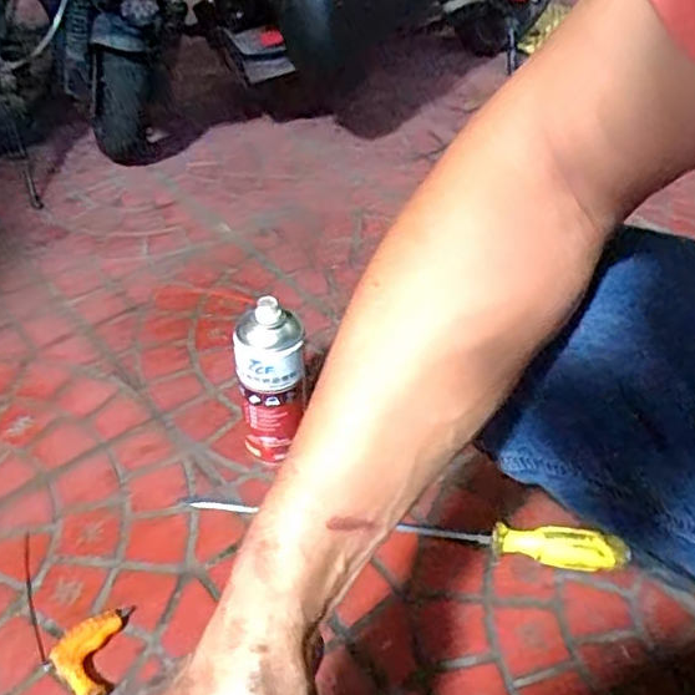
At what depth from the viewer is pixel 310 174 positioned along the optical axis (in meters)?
1.214

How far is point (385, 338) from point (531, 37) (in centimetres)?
148.8

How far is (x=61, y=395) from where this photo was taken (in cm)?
80.0

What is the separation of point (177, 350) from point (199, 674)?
590mm

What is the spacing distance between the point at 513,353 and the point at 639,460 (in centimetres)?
11.7

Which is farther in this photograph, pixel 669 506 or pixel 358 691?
pixel 358 691

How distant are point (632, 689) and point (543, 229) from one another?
0.450 m

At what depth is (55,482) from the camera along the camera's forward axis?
28.05 inches

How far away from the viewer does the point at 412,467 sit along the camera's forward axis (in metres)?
0.324

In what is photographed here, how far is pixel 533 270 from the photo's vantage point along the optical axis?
1.042ft

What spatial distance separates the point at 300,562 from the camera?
29.8 cm

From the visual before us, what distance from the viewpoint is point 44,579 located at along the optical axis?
642 mm

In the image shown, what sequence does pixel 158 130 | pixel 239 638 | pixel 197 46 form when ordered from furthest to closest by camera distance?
1. pixel 158 130
2. pixel 197 46
3. pixel 239 638

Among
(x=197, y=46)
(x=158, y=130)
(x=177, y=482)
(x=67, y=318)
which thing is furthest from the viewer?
(x=158, y=130)

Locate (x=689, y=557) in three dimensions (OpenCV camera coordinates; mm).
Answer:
(189, 116, 399)

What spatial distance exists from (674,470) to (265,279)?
26.07 inches

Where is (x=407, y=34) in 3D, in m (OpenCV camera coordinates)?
(0.106, -0.552, 1.277)

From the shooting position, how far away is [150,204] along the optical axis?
1110mm

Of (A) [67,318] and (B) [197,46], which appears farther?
(B) [197,46]

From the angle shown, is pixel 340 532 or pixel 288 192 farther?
pixel 288 192

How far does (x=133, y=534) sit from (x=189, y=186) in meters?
0.642

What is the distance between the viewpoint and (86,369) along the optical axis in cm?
82.6

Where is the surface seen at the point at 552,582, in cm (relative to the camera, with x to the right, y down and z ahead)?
(18.7, 21.4, 65.7)
